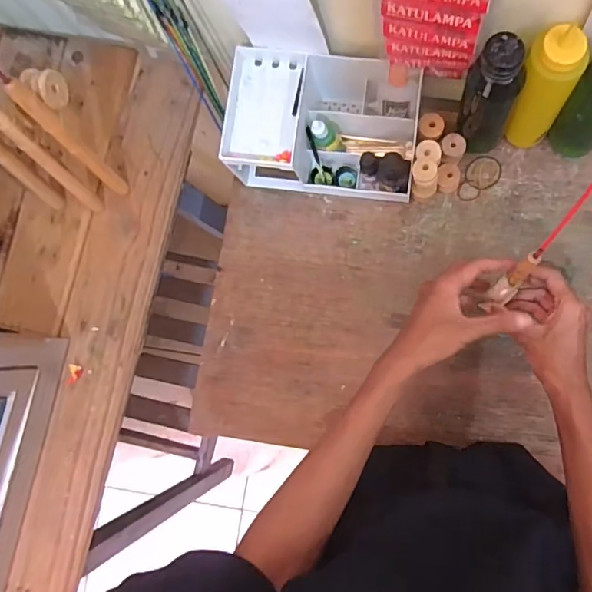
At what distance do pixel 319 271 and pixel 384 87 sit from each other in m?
0.243

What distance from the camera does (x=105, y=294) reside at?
2.149 ft

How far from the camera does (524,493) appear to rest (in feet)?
1.579

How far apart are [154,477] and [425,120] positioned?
4.022ft

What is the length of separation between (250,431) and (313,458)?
24.0 centimetres

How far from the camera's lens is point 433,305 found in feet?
1.561

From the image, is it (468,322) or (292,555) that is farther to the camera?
(468,322)

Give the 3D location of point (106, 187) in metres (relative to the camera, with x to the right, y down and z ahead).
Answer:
(-0.220, -0.129, 0.661)

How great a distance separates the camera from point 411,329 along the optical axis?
478mm

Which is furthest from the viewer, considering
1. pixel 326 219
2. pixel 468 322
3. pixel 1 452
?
pixel 326 219

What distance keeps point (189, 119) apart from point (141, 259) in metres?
0.185

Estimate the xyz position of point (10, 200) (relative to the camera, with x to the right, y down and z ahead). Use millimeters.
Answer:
(-342, -117, 698)

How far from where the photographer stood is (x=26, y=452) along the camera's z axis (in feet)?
2.059

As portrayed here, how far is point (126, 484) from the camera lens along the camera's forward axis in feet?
4.718

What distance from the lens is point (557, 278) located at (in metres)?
0.478

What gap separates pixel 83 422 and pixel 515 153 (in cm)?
63.7

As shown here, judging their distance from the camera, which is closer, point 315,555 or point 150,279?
point 315,555

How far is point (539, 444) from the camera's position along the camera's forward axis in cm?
59.6

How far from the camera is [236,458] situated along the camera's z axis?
3.932 ft

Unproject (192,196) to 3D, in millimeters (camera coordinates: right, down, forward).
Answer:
(-142, -143, 776)

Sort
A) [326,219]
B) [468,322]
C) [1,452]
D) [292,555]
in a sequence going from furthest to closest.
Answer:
1. [326,219]
2. [1,452]
3. [468,322]
4. [292,555]

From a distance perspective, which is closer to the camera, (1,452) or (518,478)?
(518,478)
